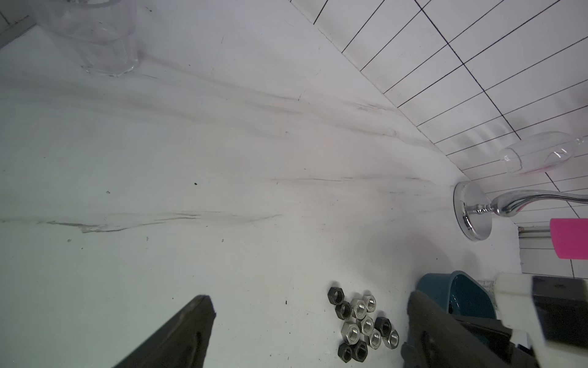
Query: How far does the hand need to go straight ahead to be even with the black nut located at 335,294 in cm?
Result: 14.0 centimetres
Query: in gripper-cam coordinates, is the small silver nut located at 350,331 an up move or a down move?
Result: down
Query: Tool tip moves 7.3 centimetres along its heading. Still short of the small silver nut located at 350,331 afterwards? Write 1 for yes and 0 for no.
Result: 1
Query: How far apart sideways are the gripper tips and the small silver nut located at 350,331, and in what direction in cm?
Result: 7.1 centimetres to the right
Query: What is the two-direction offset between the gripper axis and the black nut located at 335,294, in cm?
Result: 5.0 centimetres to the right and 18.4 centimetres down
